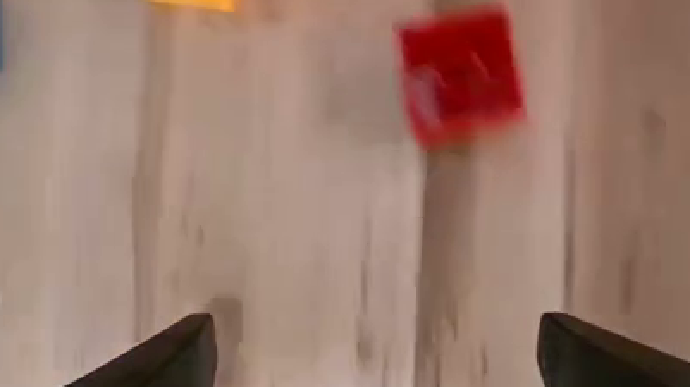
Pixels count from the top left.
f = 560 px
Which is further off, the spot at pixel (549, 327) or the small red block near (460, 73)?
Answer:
the small red block near (460, 73)
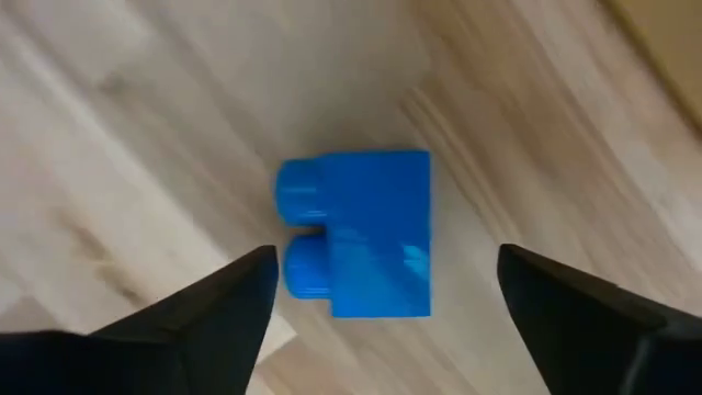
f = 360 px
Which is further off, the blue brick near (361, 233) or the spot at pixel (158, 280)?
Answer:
the spot at pixel (158, 280)
